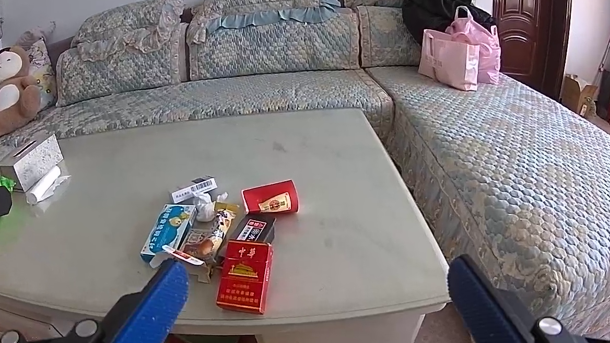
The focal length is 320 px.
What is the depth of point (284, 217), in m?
0.524
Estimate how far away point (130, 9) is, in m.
1.532
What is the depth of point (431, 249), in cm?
44.5
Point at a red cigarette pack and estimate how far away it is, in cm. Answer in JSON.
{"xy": [245, 277], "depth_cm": 36.6}
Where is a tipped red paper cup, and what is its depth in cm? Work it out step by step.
Position in the image: (271, 196)
Edge pixels: (244, 206), (297, 195)
Apparent size = √((297 - 244)² + (206 - 195)²) = 54 px
True size ≈ 8.4 cm
Depth = focal length × true size / apparent size = 320 × 8.4 / 54 = 49.8 cm
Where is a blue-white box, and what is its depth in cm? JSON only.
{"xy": [167, 233], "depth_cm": 44.9}
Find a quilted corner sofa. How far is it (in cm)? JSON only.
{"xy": [503, 160], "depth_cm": 77.4}
